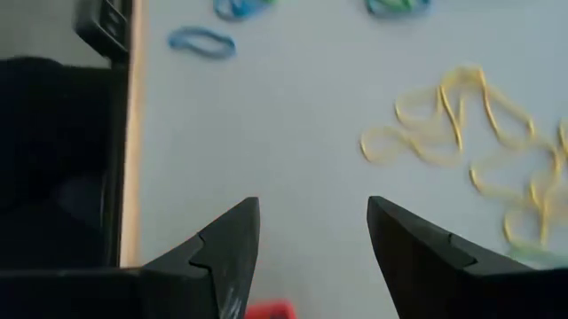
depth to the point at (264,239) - 246 mm
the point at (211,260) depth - 61 mm
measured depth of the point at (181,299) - 45 mm
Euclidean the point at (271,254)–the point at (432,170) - 154 mm
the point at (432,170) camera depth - 244 mm
